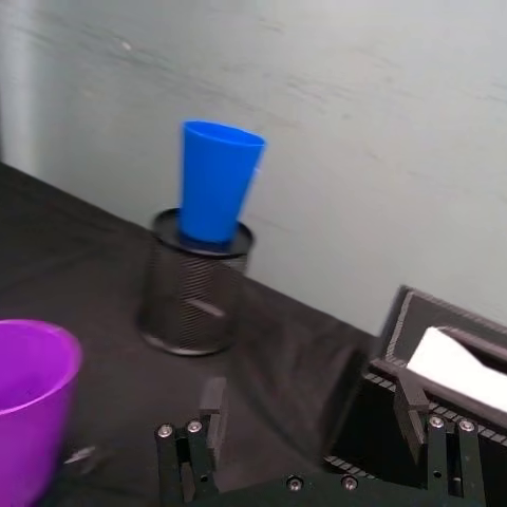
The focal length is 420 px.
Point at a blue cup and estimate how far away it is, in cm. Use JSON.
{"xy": [216, 183], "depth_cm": 29.8}
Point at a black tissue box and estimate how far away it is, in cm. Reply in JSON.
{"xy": [492, 424], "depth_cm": 21.9}
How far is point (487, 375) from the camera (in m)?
0.25
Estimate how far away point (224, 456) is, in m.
0.27
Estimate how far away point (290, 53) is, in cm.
68.5
